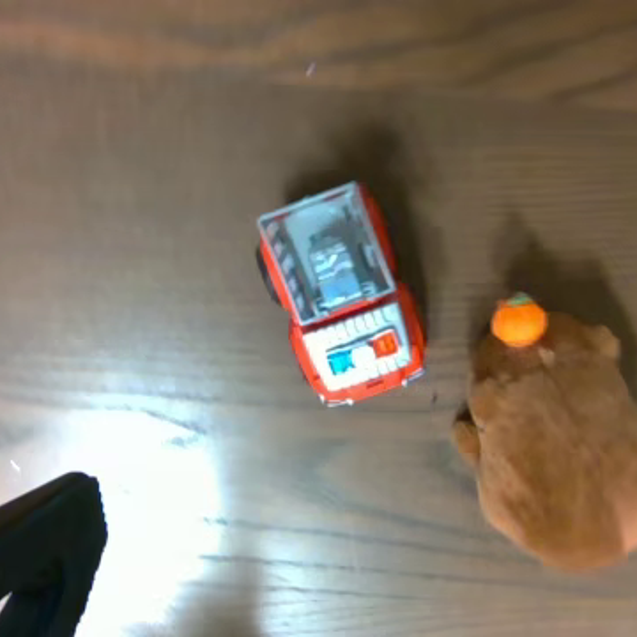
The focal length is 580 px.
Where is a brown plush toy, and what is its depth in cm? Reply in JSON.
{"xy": [552, 436], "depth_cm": 23.5}
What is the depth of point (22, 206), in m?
0.273
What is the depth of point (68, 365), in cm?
28.7
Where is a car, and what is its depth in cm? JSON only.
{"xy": [324, 255], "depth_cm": 21.7}
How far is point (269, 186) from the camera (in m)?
0.280
